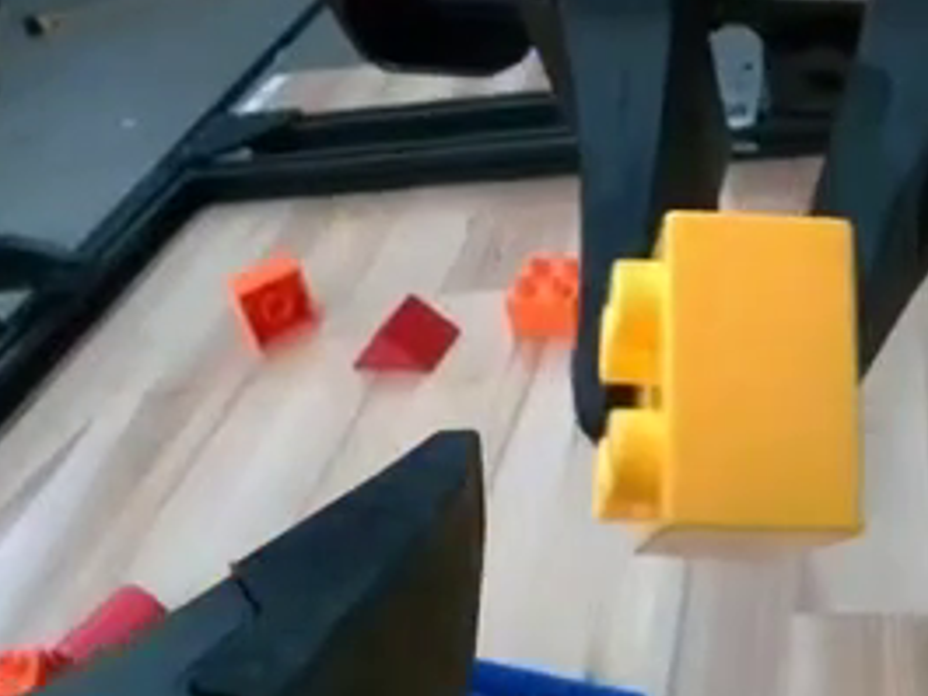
Operator: What's the minimum gripper opening that fits around the yellow brick in meters? A rough figure will do.
Robot: 0.03 m.
Operator: The yellow brick is how far from the camera in meters? A rough figure will do.
Robot: 0.11 m.
